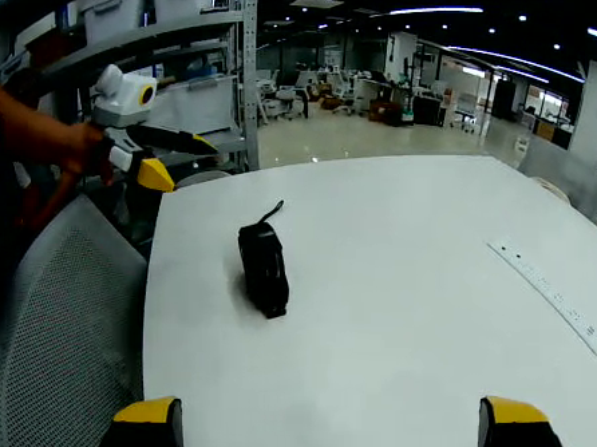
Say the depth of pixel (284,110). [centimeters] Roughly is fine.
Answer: 462 centimeters
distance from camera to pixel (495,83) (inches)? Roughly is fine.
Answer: 174 inches
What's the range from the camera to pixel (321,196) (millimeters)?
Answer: 583 millimeters
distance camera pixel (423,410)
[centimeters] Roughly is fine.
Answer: 21 centimeters
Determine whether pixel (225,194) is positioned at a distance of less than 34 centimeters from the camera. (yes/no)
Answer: no
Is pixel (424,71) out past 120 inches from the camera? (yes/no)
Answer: yes
